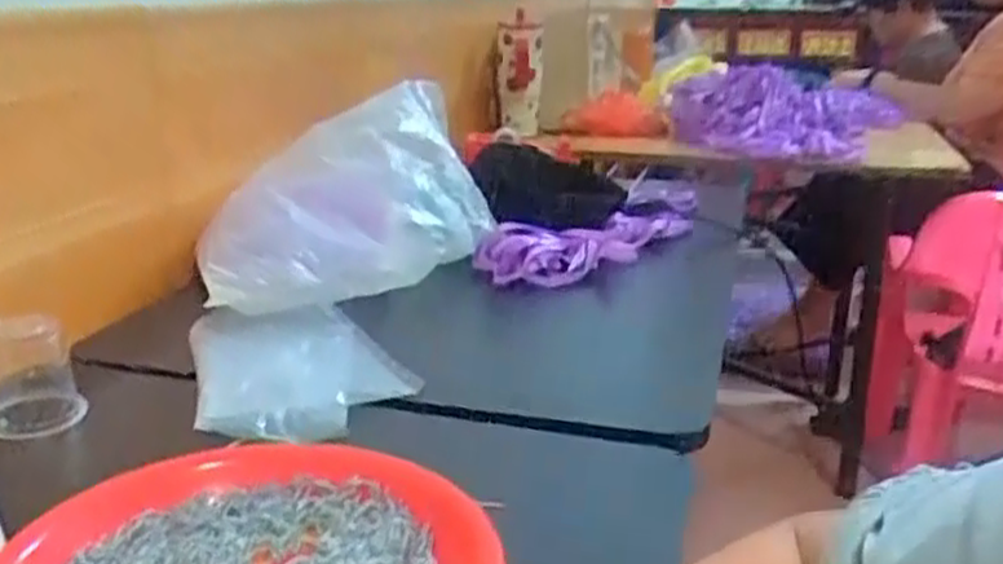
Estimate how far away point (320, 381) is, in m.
0.681
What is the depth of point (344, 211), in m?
0.807
